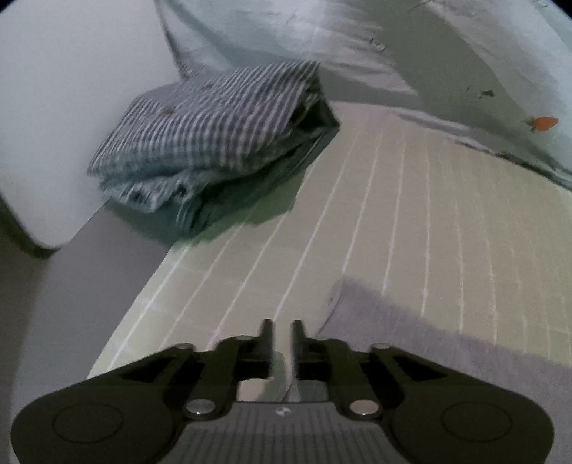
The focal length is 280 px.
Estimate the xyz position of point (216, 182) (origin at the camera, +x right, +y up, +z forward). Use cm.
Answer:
(-6.3, 4.6, 24.7)

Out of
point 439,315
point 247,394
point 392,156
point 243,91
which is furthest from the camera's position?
point 392,156

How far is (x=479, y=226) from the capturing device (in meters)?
0.264

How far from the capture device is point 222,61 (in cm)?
46.3

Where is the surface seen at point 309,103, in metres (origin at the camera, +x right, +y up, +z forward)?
(0.030, 0.168, 0.334)

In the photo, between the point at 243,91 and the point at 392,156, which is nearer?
the point at 243,91

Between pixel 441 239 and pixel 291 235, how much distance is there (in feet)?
0.507

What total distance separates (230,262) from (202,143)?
0.112 metres

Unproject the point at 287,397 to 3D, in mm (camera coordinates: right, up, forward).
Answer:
(1, -110, 163)

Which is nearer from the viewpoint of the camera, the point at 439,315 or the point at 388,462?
the point at 388,462

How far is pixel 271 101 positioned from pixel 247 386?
26.3 centimetres

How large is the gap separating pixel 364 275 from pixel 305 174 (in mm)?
160

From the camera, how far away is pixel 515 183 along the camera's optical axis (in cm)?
32.5

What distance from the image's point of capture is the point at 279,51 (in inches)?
16.75

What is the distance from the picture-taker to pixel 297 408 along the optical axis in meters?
0.056

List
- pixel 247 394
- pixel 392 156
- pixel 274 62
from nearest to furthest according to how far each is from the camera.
1. pixel 247 394
2. pixel 392 156
3. pixel 274 62

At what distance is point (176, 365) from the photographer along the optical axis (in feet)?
0.245

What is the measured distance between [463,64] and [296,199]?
35.5cm

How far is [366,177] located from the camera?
32.9cm

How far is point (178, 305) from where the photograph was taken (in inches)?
8.67

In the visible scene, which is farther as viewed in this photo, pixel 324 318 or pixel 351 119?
pixel 351 119

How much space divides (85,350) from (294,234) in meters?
0.234

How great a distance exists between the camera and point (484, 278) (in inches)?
8.50
